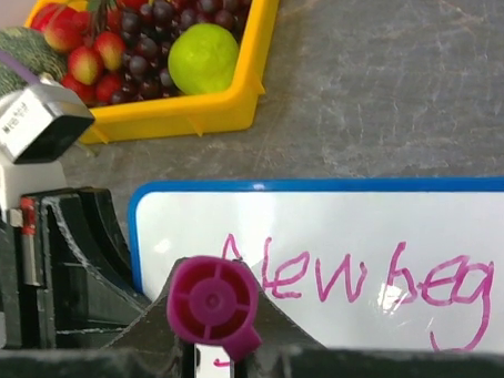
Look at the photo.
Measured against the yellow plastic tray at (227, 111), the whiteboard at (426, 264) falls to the right in the image.
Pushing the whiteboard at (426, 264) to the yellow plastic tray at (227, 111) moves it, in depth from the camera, farther
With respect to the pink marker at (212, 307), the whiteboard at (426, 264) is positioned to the right in the frame.
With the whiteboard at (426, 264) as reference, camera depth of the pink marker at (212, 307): closer.
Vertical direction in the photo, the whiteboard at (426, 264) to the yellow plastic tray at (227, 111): up.
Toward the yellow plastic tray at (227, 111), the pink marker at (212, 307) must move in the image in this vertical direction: up.
